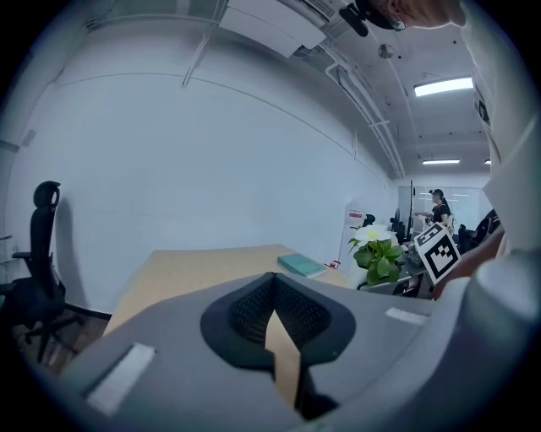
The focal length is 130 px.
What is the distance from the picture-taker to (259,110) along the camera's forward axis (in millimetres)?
974

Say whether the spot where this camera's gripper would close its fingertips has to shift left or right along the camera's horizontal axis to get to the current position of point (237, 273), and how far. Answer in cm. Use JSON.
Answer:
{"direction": "left", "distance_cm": 16.7}

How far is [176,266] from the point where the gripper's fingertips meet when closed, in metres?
0.672

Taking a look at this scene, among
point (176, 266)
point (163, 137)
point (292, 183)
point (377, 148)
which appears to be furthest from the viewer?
point (377, 148)

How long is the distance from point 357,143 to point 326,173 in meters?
1.368

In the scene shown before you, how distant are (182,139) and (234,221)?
71.0 cm

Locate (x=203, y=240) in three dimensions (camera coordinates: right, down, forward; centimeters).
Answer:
(-48.2, 19.4, 84.8)

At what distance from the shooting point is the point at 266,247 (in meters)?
1.028

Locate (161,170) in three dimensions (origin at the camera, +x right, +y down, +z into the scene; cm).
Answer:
(-71.3, -27.9, 67.0)

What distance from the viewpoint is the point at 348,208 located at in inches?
70.63

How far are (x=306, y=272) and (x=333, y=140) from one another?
5.858 feet

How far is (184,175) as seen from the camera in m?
0.752

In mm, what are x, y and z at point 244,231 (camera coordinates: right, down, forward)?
(-207, 148, 1007)

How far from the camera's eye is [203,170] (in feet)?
2.668

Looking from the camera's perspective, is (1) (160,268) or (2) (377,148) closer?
(1) (160,268)

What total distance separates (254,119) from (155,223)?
1121mm

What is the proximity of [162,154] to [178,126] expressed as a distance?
0.237 metres

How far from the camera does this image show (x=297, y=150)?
4.016ft

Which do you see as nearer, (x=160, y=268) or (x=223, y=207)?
(x=160, y=268)

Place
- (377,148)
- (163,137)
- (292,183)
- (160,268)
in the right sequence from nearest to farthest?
(160,268)
(163,137)
(292,183)
(377,148)

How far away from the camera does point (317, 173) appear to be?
140.4 cm

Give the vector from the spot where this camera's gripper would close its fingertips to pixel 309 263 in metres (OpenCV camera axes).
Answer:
(0.211, 0.229, 0.559)

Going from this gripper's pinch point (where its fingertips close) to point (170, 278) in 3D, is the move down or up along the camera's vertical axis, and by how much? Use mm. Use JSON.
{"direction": "down", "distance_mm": 222}

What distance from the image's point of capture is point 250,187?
1005 mm

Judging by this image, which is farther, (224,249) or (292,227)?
(292,227)

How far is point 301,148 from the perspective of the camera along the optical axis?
49.30 inches

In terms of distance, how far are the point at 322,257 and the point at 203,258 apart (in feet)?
4.800
